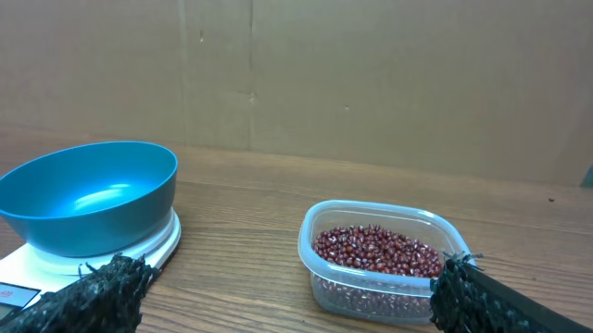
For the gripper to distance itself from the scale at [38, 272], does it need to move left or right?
Right.
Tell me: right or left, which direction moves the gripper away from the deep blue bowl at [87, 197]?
Right.
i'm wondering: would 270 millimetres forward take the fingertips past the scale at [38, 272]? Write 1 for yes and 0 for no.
1
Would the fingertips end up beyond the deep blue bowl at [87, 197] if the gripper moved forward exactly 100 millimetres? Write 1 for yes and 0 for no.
0
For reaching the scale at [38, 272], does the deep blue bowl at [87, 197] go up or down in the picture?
Down.
